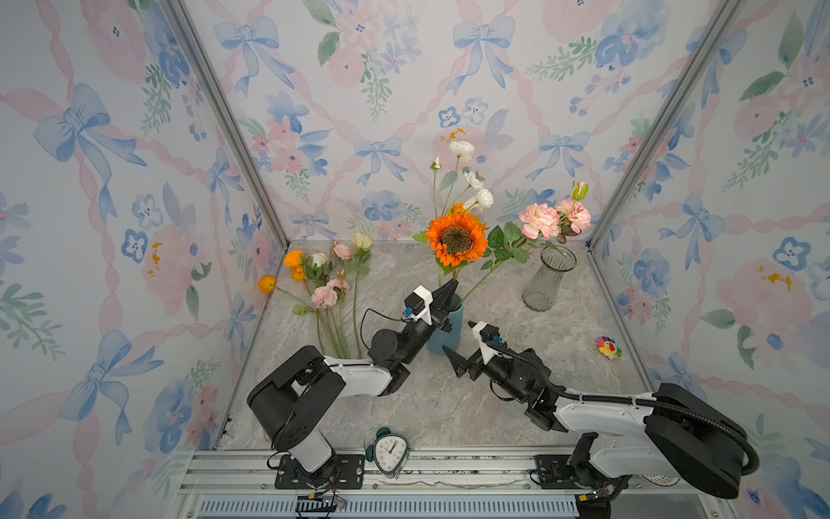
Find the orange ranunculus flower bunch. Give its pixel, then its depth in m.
(293, 258), 1.113 m
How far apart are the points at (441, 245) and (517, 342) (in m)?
0.558
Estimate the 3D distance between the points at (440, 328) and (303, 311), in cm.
55.2
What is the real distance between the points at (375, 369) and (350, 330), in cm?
40.8
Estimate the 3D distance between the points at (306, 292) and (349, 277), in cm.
15.0
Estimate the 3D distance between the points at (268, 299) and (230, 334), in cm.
22.3
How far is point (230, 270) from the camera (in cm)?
91.6
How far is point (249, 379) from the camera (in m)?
0.902
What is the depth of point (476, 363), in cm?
70.3
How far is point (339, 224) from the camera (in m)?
1.210
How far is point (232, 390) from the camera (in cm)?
93.2
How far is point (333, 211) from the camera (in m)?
1.158
